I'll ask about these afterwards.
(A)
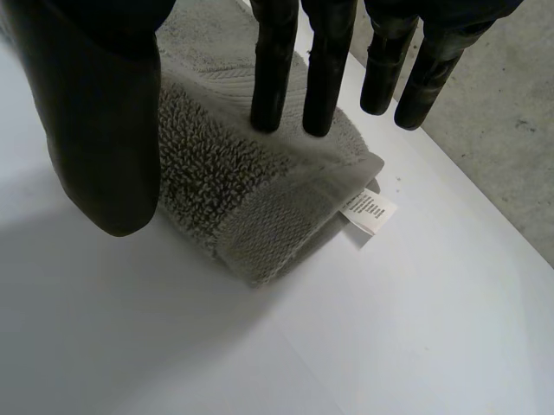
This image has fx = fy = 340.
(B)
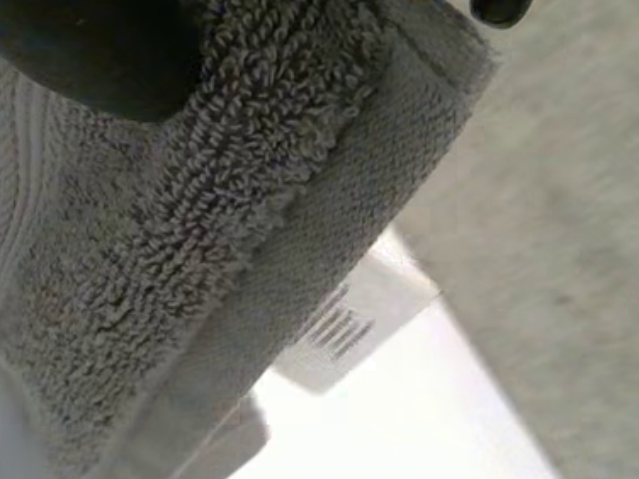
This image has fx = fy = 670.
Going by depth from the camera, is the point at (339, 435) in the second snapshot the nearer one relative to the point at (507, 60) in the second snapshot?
yep
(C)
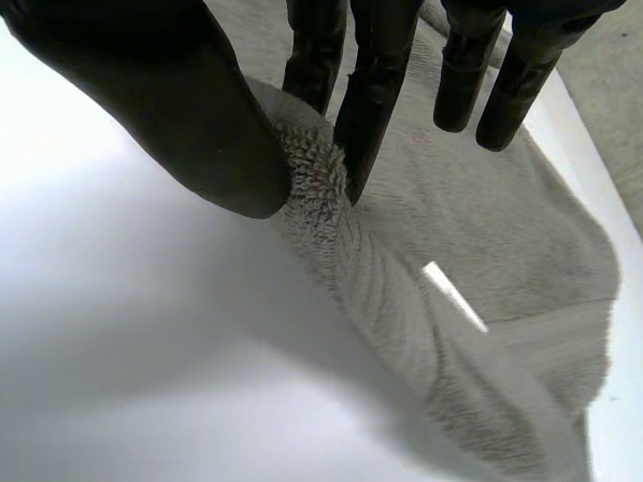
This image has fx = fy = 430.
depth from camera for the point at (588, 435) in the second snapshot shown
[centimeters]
about 71.4 cm
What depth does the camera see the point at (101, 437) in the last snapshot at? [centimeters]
about 13.5 cm
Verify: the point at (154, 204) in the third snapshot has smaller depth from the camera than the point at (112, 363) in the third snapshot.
nope
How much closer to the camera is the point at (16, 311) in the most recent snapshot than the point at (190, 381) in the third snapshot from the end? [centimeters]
3.7 cm
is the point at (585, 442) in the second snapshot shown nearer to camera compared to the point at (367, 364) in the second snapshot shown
nope
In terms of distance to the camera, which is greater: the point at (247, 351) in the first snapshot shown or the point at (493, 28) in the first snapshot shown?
the point at (493, 28) in the first snapshot shown
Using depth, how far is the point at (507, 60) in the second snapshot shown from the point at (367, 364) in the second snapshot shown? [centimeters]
about 34.5 cm
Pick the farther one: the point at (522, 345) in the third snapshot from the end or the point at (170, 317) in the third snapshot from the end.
the point at (522, 345) in the third snapshot from the end
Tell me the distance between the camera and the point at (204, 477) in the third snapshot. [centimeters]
about 14.4 cm
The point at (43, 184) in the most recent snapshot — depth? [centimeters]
about 16.0 cm
